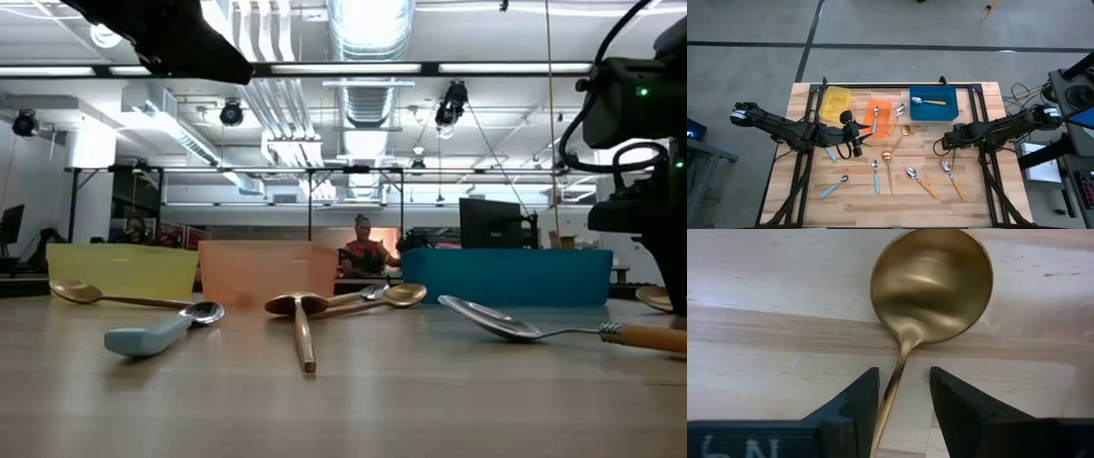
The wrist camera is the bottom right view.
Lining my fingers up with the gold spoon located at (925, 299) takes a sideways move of 4 mm to the right.
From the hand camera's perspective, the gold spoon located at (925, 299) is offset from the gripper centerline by 42 mm up.
